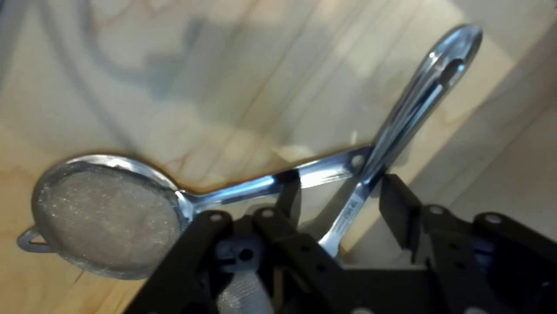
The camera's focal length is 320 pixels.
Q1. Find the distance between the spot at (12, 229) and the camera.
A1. It's roughly 16.4 cm from the lens.

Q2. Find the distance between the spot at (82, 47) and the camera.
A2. It's roughly 12.9 cm from the lens.

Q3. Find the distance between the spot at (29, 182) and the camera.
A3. It's roughly 15.4 cm from the lens.

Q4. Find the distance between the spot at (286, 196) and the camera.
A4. It's roughly 14.2 cm from the lens.

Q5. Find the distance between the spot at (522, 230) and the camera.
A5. It's roughly 11.2 cm from the lens.

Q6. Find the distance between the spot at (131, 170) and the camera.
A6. It's roughly 15.3 cm from the lens.

